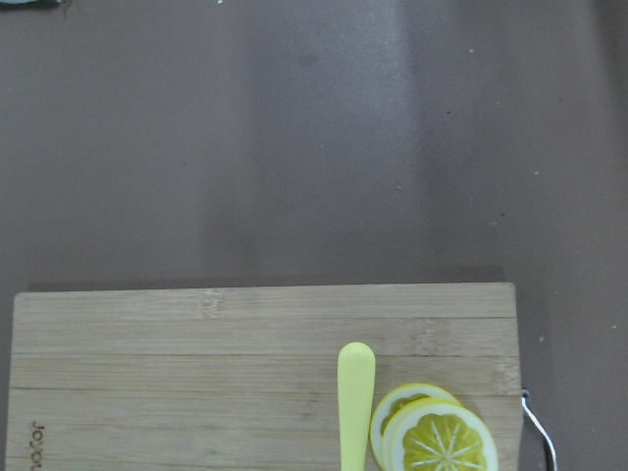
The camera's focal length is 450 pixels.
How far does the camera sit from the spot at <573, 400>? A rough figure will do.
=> Estimated at 27 centimeters.
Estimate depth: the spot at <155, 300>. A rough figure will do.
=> Its depth is about 29 centimeters.
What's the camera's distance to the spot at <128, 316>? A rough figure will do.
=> Maybe 29 centimeters.
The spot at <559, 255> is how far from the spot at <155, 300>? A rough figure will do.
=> Estimated: 26 centimeters.
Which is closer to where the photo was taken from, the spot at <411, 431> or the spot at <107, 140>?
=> The spot at <411, 431> sits closer.
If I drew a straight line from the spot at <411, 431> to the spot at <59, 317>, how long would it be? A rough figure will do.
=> I get 23 centimeters.
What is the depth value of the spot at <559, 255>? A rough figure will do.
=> I'd estimate 28 centimeters.
